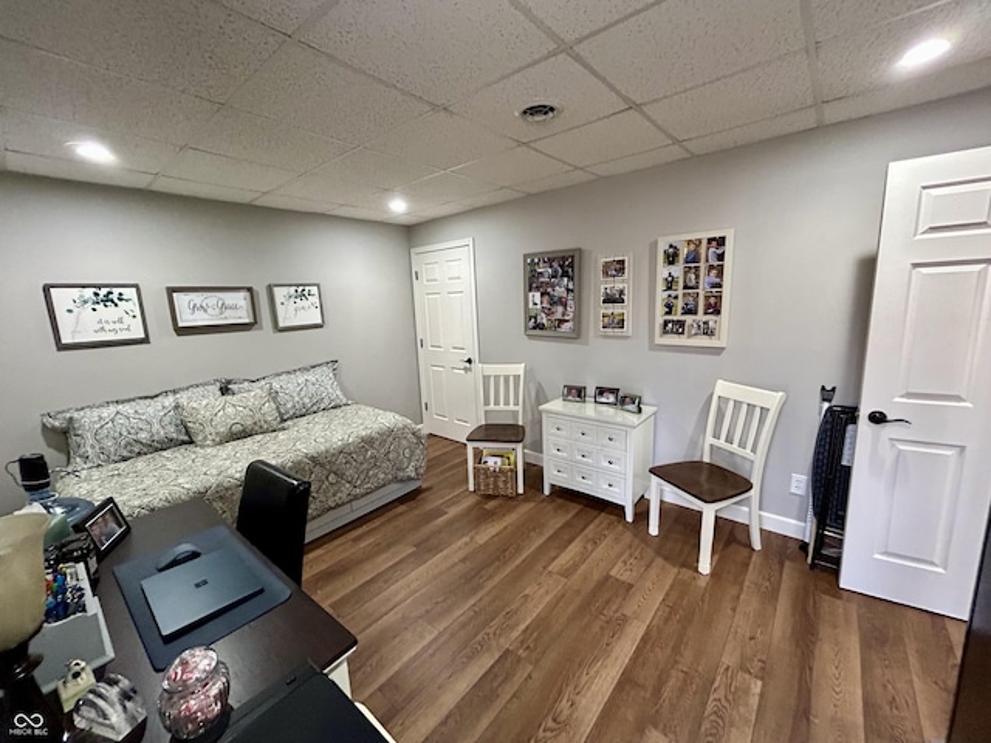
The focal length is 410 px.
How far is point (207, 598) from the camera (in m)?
1.064
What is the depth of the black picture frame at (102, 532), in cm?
130.4
